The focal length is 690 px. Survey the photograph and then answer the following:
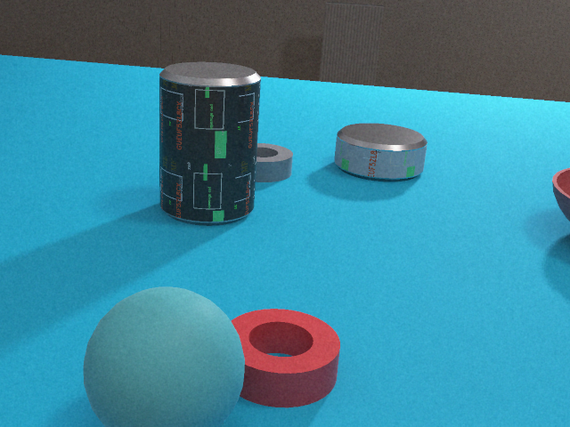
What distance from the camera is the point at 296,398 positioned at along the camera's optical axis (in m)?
0.321

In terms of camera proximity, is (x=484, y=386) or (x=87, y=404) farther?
(x=484, y=386)

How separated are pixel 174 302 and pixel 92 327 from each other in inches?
4.76

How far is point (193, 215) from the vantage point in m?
0.507

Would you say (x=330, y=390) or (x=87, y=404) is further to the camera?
(x=330, y=390)

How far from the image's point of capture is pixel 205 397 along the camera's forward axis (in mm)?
262

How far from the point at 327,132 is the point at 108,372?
562 millimetres

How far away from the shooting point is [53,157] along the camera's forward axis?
0.642 m

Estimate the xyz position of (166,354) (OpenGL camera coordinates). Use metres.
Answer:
(-0.044, -0.053, -0.257)

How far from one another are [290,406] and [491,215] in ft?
1.028

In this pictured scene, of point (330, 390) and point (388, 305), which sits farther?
point (388, 305)

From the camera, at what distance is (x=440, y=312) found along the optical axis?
416 millimetres

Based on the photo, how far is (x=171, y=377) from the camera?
25.6 cm

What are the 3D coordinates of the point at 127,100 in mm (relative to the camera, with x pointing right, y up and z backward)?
(-200, 143, -870)

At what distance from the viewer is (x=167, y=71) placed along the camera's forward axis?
48.9 centimetres

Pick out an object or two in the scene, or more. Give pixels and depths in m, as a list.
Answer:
- ball [164, 362]: 0.256 m
- can [207, 141]: 0.486 m

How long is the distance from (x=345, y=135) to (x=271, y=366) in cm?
36.2

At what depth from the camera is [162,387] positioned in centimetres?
25.5
